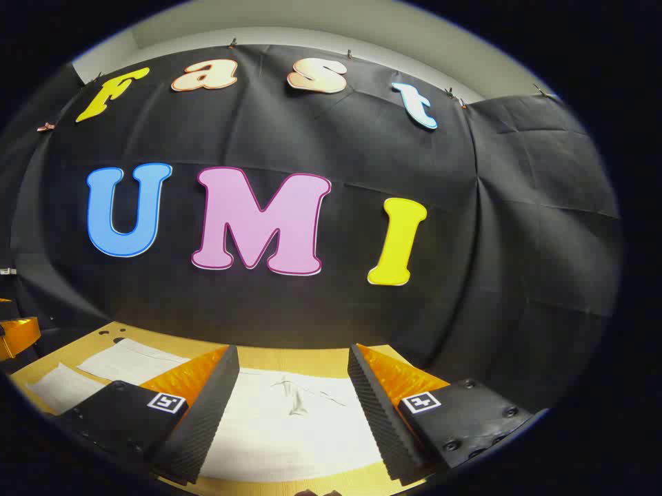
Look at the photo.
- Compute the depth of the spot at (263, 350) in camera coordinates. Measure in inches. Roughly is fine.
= 25
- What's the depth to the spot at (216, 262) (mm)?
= 503
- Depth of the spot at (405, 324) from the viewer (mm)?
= 777
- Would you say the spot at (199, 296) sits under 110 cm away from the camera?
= yes
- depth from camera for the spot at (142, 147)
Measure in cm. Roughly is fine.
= 38
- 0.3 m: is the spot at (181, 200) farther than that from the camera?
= yes
